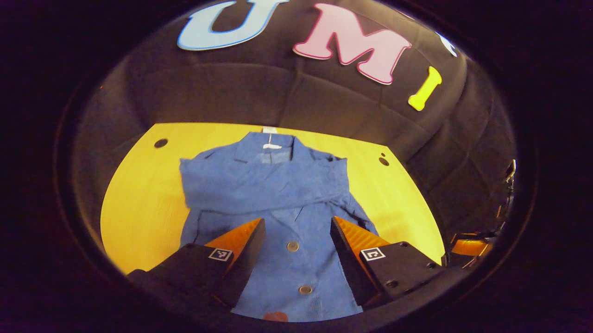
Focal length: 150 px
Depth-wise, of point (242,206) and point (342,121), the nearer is point (242,206).
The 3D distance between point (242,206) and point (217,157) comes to 0.181 meters.
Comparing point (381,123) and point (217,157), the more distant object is point (381,123).
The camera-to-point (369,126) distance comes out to 0.548 meters.
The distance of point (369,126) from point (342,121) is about 0.129 meters.
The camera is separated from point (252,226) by 0.124 meters.
